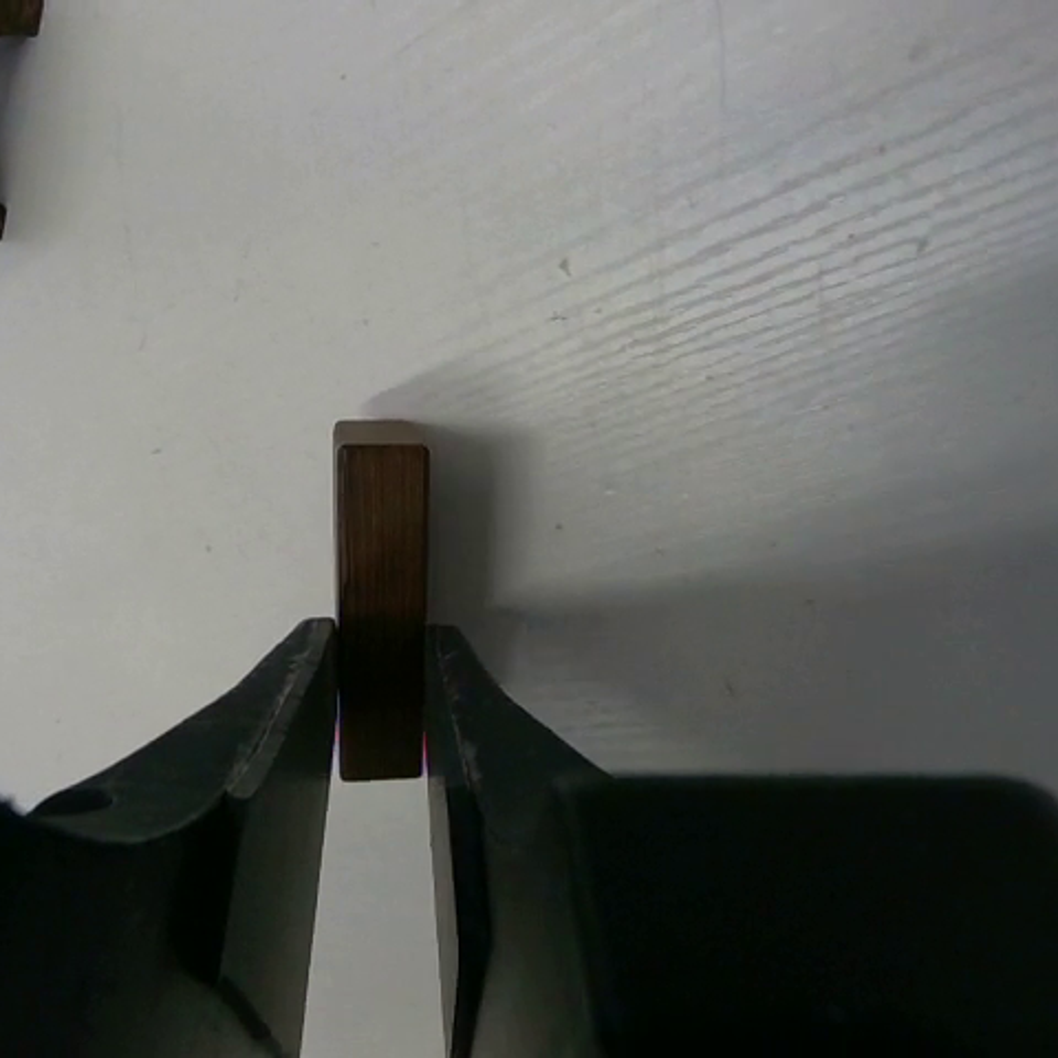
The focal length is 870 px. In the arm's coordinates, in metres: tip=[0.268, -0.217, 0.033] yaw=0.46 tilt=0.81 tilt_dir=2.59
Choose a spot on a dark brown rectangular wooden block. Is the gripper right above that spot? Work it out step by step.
Dark brown rectangular wooden block: at (382, 457)
Spot straight below the gripper: (386, 638)
Gap right in the picture: about -0.001 m
Gap up in the picture: about 0.031 m
Picture right, in the arm's axes = (cos(yaw), sin(yaw)) = (cos(0.46), sin(0.46)) = (0.896, 0.444)
Picture up, in the arm's axes = (-sin(yaw), cos(yaw)) = (-0.444, 0.896)
Move = gap right * picture right + gap up * picture up = -0.001 * (0.896, 0.444) + 0.031 * (-0.444, 0.896) = (-0.015, 0.027) m
Target = tip + move = (0.268, -0.217) + (-0.015, 0.027) = (0.253, -0.190) m
Distance to move = sqrt((-0.015)^2 + 0.027^2) = 0.031 m
Lined up (within 0.02 m)? 0.031 >= 0.02, so no
